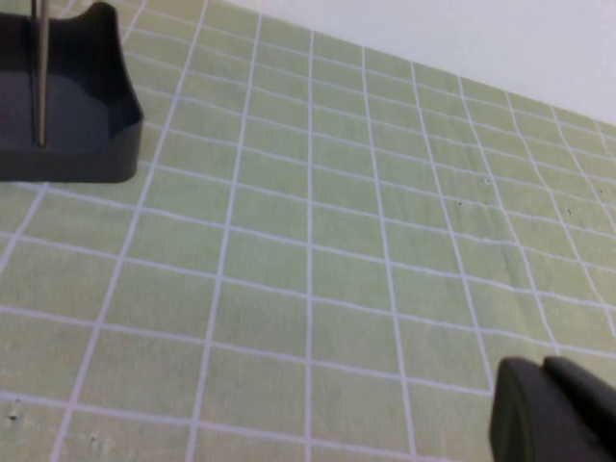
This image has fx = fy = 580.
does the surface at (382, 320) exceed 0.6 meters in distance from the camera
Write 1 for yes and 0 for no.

0

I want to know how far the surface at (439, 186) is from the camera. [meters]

0.421 meters

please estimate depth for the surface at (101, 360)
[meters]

0.249 meters

